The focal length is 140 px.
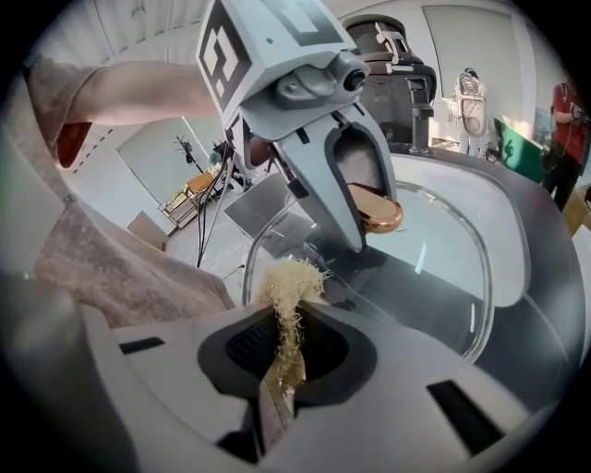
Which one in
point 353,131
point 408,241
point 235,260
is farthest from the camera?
point 235,260

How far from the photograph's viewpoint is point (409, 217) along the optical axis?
16.1 cm

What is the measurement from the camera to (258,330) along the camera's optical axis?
0.225 ft

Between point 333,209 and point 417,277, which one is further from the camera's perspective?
point 417,277

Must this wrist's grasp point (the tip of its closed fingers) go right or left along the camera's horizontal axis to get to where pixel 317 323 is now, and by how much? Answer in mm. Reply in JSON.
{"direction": "right", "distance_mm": 22}

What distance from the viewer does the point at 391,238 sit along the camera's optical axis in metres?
0.152

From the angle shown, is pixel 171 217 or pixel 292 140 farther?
pixel 171 217

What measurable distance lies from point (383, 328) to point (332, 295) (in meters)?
0.080

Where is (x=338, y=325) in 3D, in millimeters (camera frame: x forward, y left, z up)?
(68, -25, -52)

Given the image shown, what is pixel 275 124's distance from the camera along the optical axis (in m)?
0.063

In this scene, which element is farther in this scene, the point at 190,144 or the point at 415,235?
the point at 190,144

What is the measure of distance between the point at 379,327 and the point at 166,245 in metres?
4.445

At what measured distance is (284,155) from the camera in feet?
0.230

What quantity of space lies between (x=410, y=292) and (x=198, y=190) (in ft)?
11.437

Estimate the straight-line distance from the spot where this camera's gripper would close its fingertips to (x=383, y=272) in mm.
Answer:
105

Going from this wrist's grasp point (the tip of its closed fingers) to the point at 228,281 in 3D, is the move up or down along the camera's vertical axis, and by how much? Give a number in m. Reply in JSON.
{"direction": "down", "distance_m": 0.459}

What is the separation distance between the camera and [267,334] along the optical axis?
0.077 metres

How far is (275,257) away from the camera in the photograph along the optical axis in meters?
0.193

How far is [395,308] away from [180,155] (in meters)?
4.304

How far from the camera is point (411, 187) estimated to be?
18.6 cm

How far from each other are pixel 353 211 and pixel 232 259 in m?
1.687

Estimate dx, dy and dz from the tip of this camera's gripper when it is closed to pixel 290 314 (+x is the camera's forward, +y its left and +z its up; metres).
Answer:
(-0.018, -0.005, -0.003)

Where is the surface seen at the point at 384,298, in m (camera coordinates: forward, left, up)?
(0.113, -0.088, -0.063)

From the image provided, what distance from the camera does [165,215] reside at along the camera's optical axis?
2871 mm

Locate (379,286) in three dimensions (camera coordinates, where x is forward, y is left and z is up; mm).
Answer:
(122, -87, -54)

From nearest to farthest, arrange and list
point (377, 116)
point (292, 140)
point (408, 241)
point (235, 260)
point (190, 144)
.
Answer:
point (292, 140), point (408, 241), point (377, 116), point (235, 260), point (190, 144)

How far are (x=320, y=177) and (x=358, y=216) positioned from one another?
0.039 m
